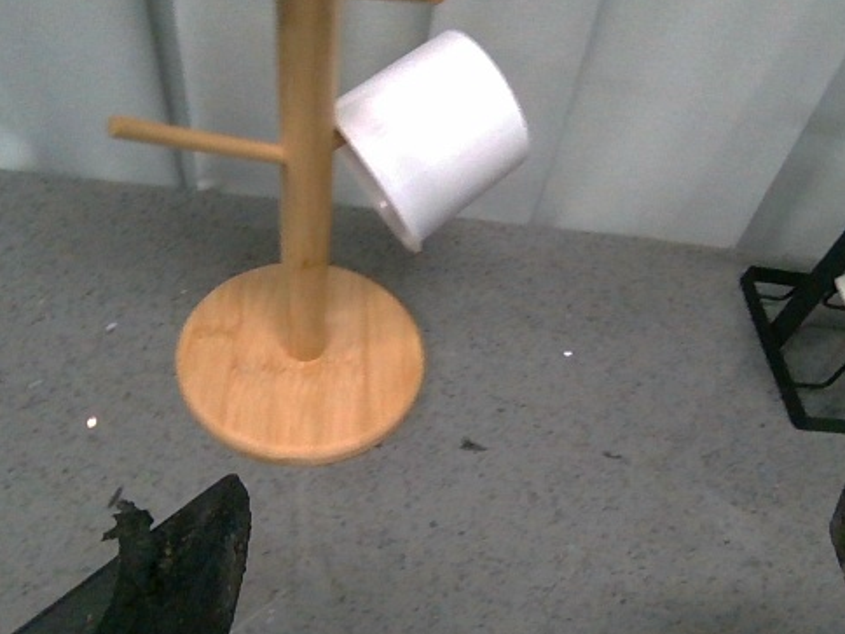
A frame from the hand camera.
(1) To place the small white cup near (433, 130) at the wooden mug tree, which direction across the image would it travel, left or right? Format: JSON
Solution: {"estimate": "left"}
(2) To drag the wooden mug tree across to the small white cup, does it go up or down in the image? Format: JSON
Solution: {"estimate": "up"}
